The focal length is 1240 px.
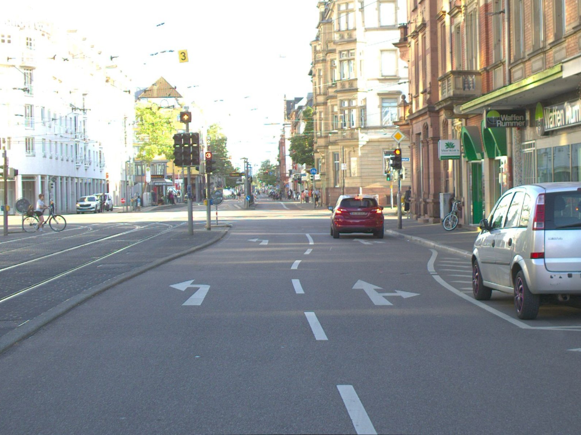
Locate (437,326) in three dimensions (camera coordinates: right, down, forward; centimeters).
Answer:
(166, 123, 1408)

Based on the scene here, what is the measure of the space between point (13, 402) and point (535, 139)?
26.6 metres

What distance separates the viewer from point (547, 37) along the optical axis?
3344 centimetres

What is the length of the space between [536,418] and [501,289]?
28.9ft

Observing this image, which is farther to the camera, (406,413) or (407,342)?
(407,342)

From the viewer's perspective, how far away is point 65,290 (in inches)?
712

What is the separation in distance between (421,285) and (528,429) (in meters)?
11.9

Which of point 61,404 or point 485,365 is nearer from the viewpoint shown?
point 61,404

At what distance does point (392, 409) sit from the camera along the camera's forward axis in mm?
8713

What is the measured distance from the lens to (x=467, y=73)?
40.8m

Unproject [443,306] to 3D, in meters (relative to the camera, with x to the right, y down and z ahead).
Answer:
(2.03, 1.17, 16.50)

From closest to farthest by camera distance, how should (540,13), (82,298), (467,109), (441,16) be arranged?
(82,298), (540,13), (467,109), (441,16)

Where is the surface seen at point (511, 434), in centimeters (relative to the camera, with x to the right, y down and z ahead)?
(140, 137, 788)

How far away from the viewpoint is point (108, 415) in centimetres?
843

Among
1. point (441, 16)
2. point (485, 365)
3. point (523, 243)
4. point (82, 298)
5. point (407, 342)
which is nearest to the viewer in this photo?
point (485, 365)

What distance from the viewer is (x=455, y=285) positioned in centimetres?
1985

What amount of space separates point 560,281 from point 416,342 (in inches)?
99.3

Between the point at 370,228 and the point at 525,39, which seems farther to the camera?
the point at 370,228

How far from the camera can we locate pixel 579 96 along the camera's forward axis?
29106 millimetres

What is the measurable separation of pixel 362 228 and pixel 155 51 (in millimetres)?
9411

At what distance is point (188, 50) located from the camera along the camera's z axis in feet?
121

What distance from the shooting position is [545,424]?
8.19 meters

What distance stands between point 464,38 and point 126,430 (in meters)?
40.6
